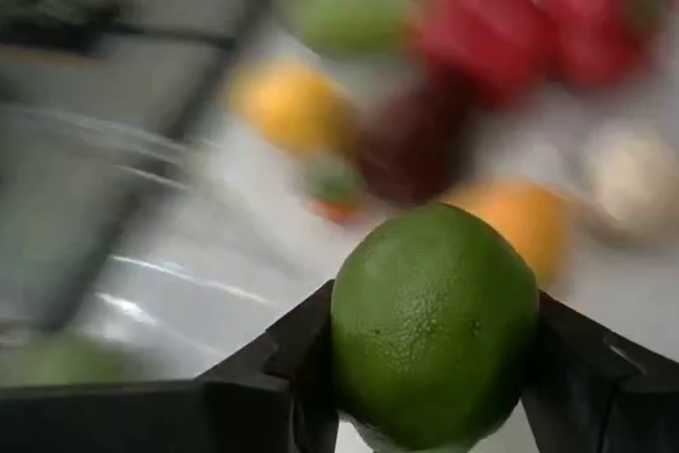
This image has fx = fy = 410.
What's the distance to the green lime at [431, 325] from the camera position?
0.071 meters
